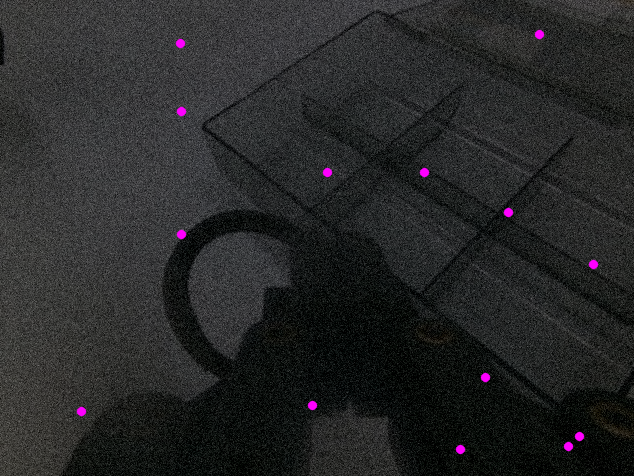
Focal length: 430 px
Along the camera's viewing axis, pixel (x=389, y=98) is 258 millimetres out.
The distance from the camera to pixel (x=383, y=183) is 219 millimetres.
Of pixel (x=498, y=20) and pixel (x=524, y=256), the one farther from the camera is pixel (x=498, y=20).
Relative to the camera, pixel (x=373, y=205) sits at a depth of 215 millimetres.
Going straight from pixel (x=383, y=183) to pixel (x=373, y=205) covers 13 millimetres.
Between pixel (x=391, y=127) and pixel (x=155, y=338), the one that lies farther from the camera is pixel (x=391, y=127).
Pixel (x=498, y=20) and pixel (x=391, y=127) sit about 123 millimetres from each other.
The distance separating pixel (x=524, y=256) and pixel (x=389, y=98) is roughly 124 millimetres.
